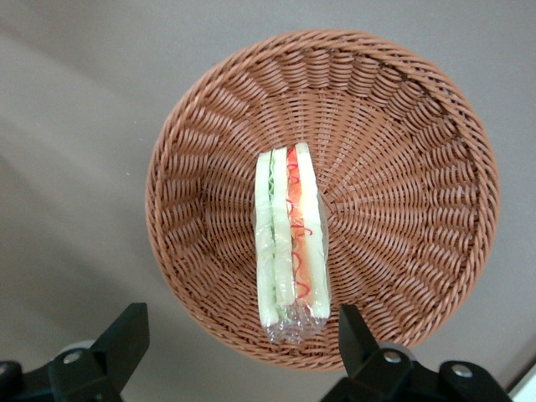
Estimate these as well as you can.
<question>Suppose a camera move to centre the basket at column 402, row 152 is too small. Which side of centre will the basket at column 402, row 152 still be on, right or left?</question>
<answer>Right.</answer>
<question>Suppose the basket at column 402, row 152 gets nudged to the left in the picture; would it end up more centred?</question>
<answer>Yes.</answer>
